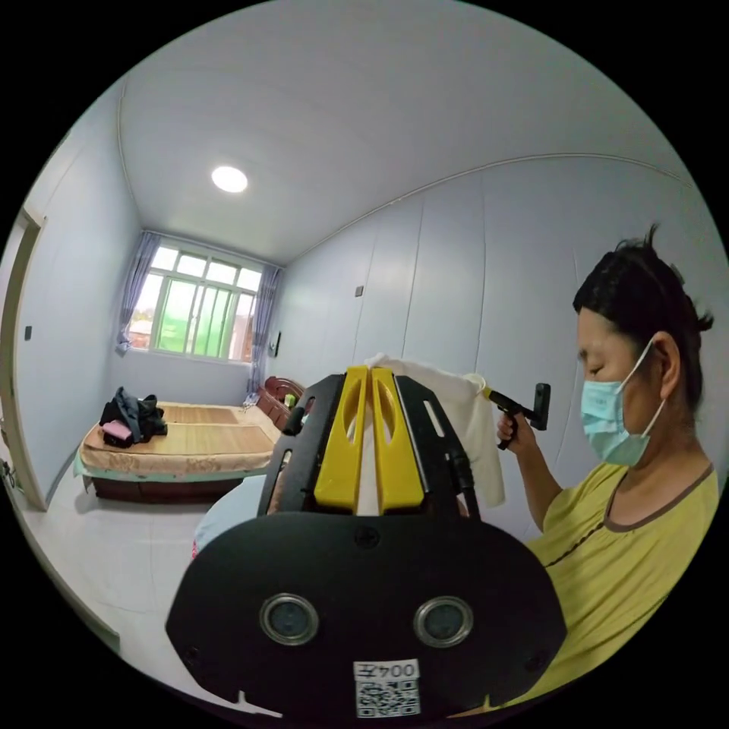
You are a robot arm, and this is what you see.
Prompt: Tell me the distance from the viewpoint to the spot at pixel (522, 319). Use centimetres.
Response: around 103.1 centimetres

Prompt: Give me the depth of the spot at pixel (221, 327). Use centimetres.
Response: around 323.6 centimetres

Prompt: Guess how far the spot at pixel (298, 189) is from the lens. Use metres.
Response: around 1.785 metres

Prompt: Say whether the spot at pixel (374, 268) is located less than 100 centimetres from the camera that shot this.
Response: nope

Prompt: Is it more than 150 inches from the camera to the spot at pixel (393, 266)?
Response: nope

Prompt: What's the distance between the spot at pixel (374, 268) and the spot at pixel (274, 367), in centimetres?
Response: around 240.3 centimetres

